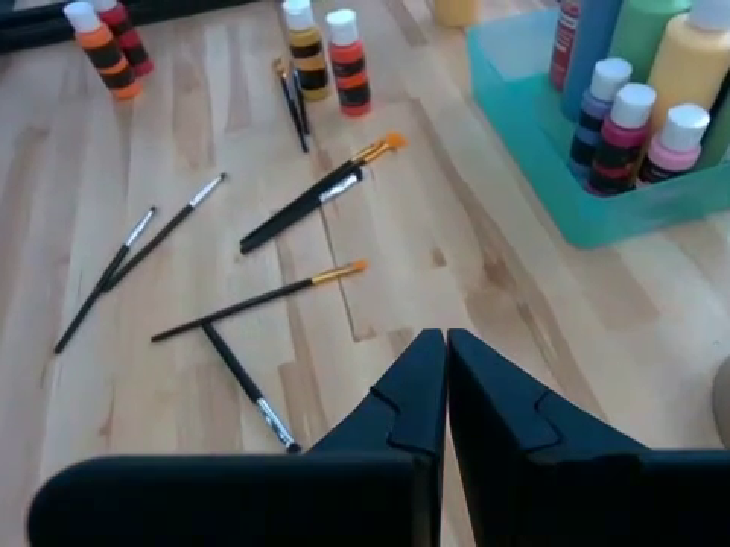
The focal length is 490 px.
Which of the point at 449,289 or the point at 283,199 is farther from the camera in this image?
the point at 283,199

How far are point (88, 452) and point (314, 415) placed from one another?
151mm

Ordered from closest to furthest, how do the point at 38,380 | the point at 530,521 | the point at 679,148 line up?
the point at 530,521, the point at 679,148, the point at 38,380

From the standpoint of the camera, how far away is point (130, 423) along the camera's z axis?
35.0cm

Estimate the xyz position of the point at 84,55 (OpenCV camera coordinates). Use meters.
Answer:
(-0.359, -0.281, 0.659)

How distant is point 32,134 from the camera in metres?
0.568

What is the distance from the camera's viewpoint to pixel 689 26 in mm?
307

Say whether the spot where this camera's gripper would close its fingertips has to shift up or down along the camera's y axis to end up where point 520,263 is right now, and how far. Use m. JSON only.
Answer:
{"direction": "up", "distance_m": 0.026}

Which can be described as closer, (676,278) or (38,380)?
(676,278)

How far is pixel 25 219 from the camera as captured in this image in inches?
19.16

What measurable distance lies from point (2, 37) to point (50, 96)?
157mm

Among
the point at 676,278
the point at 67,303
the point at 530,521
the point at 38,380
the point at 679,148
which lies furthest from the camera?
the point at 67,303

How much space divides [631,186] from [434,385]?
0.378 metres

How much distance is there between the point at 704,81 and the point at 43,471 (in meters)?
0.511

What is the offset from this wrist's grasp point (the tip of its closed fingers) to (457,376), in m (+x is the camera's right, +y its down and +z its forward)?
(-0.003, 0.001, -0.018)

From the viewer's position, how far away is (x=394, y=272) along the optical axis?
39.3 centimetres

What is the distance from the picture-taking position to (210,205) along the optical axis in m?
0.465

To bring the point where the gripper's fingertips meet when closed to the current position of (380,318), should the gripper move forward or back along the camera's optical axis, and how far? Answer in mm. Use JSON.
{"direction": "forward", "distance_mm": 262}

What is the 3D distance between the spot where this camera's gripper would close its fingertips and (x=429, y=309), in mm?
262

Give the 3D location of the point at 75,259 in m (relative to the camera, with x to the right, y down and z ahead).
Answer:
(-0.250, -0.013, 0.448)

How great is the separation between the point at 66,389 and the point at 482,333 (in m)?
0.303

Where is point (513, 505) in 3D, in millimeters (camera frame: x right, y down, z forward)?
(20, 31, 65)

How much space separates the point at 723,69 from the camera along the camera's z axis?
0.306 metres

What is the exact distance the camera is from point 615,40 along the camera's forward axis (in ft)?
1.218

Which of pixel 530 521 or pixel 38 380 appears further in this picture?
pixel 38 380

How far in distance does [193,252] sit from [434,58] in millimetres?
348

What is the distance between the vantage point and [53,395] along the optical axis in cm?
37.0
